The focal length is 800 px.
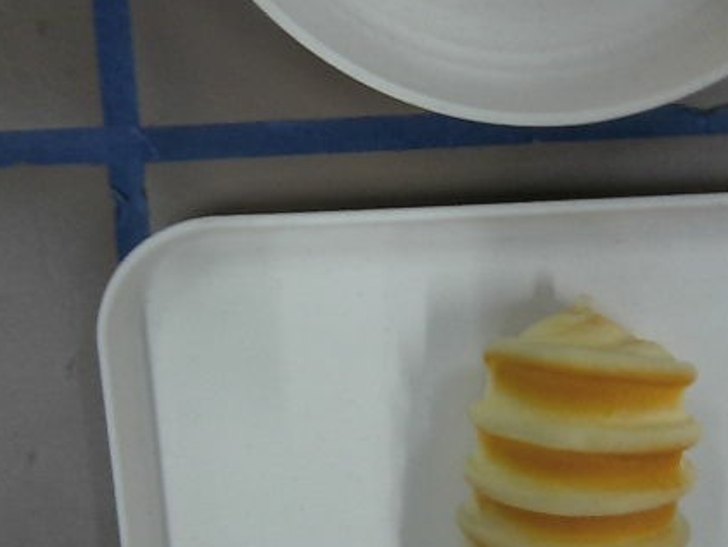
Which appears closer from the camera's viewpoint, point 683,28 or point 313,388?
point 683,28

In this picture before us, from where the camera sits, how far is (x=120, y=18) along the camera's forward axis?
0.22 m

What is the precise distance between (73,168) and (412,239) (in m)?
0.10

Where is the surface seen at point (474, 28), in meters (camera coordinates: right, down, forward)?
(0.030, -0.066, 0.216)

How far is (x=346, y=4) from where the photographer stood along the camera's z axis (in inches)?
8.28

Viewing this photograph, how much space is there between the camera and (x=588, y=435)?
7.87 inches

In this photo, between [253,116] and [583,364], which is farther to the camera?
[253,116]

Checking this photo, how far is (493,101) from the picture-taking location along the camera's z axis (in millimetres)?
203

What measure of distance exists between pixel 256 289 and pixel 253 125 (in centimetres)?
4.7

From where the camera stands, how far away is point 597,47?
8.46 inches

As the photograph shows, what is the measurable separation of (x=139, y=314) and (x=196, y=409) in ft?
0.11

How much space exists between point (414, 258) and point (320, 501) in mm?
81

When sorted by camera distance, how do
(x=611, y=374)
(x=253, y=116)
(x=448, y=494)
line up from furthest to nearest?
1. (x=448, y=494)
2. (x=253, y=116)
3. (x=611, y=374)

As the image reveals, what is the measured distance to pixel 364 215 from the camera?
0.725ft

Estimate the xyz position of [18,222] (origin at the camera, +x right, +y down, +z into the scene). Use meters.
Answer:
(-0.098, -0.014, 0.231)

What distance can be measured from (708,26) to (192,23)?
0.14 m

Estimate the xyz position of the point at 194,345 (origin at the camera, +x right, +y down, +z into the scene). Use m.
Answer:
(-0.050, 0.021, 0.237)

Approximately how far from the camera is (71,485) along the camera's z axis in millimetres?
247

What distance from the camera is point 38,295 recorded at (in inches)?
9.25

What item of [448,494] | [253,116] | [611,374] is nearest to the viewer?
[611,374]

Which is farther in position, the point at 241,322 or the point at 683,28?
the point at 241,322

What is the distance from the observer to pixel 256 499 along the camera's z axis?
0.810 ft

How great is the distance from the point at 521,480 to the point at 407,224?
3.05 inches
